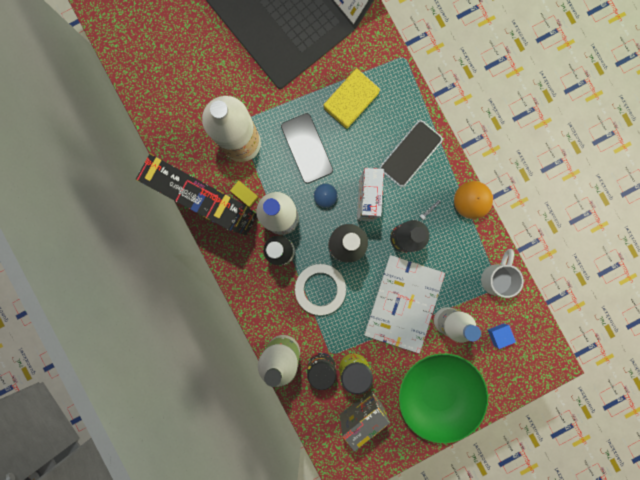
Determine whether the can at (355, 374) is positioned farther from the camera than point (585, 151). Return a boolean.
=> False
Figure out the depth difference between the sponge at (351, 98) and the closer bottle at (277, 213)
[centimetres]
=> 26 centimetres.
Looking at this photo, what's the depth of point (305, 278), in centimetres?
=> 135 centimetres.
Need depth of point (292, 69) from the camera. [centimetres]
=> 138 centimetres.
